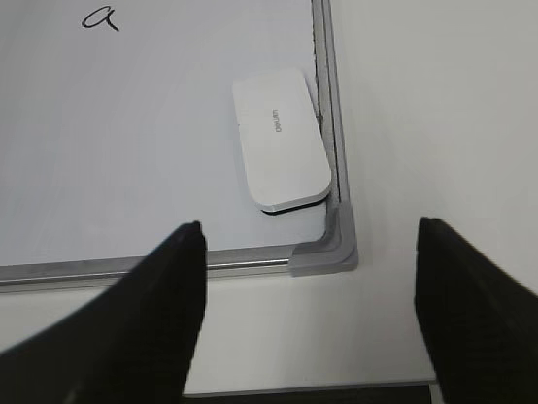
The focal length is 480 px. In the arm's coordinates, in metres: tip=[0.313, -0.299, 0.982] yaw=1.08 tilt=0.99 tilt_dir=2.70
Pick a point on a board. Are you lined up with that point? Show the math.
Board: at (175, 103)
Spot straight below the gripper: (327, 373)
Gap right in the image ≈ -0.131 m
Gap up in the image ≈ 0.229 m
Image right, in the arm's axes = (cos(yaw), sin(yaw)) = (cos(1.08), sin(1.08)) = (0.471, 0.882)
Image up, in the arm's axes = (-sin(yaw), cos(yaw)) = (-0.882, 0.471)
Move = gap right × image right + gap up × image up = -0.131 × (0.471, 0.882) + 0.229 × (-0.882, 0.471) = (-0.264, -0.008) m
Goal = tip + move = (0.313, -0.299) + (-0.264, -0.008) = (0.049, -0.307) m
Distance to move = √((-0.264)² + (-0.008)²) = 0.264 m
Lined up (within 0.02 m)? 0.264 ≥ 0.02, so no
